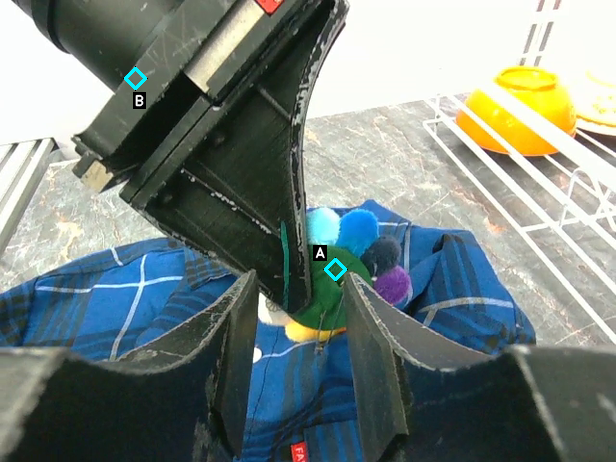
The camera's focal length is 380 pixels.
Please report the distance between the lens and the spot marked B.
10.8 cm
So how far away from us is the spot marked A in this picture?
16.1 cm
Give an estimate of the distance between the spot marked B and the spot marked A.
10.2 cm
